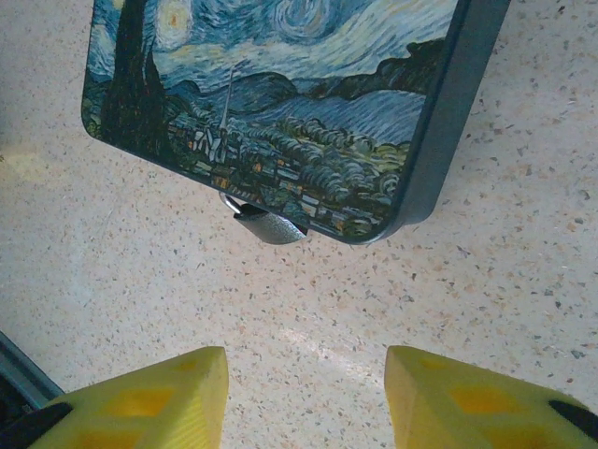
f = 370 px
**Question:** whats the distance gripper tips -> the dark blue swirl-painted box located at <320, 111>
Answer in centimetres. Digits only.
**Answer:** 7.7

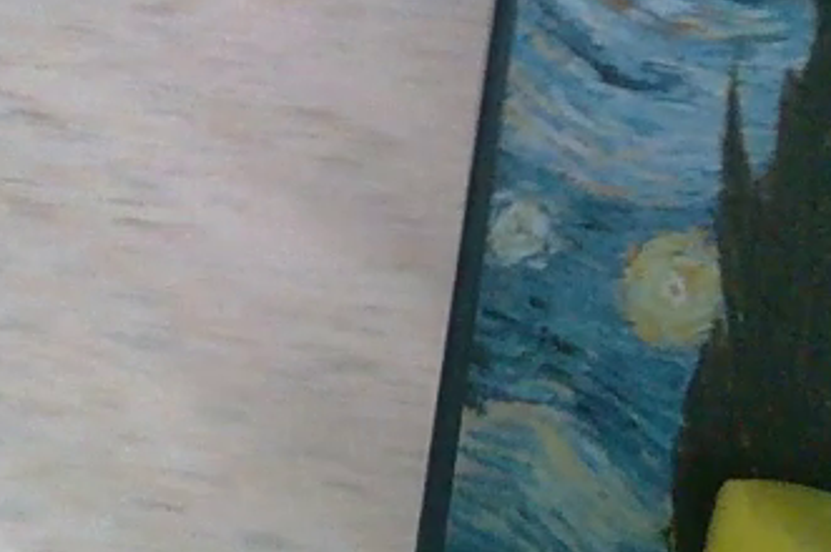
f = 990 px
**Question:** whats the distance gripper tips -> the Starry Night-printed box located at <794, 209>
Answer in centimetres. Digits only.
**Answer:** 5.4

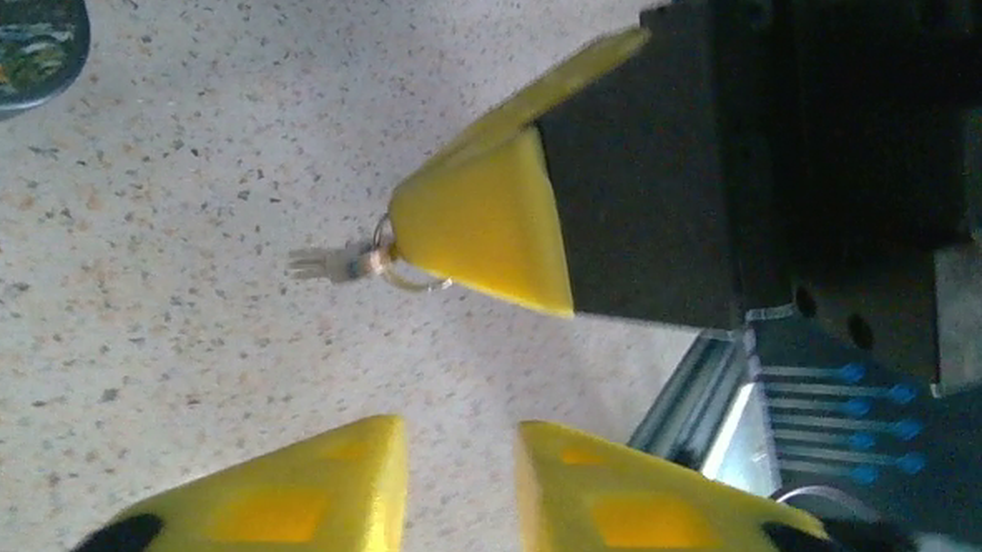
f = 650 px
**Question:** whats the distance gripper tips -> the silver key located at <314, 265>
Answer in centimetres. Digits only.
**Answer:** 14.2

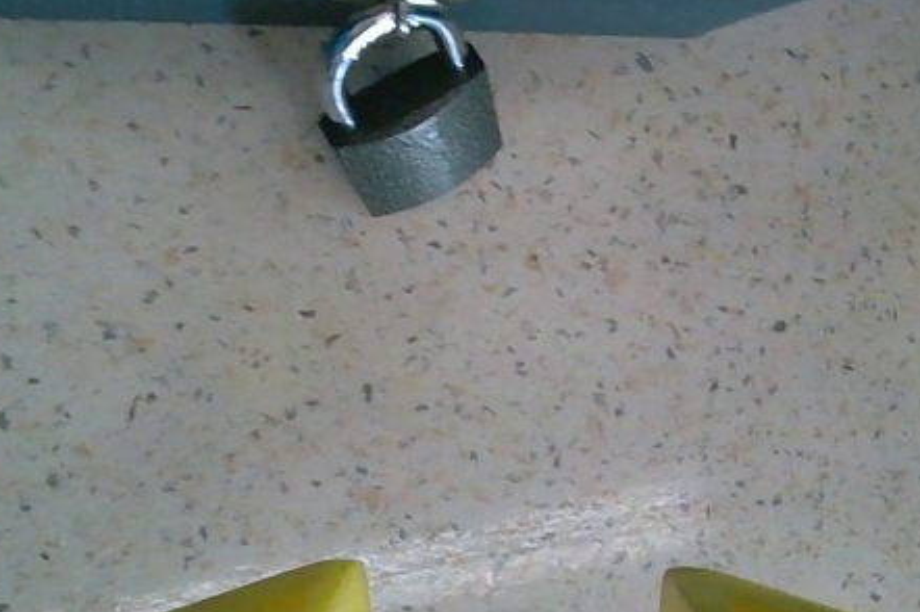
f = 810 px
**Question:** whats the distance gripper tips -> the padlock located at <415, 134>
Answer in centimetres. Digits only.
**Answer:** 8.7

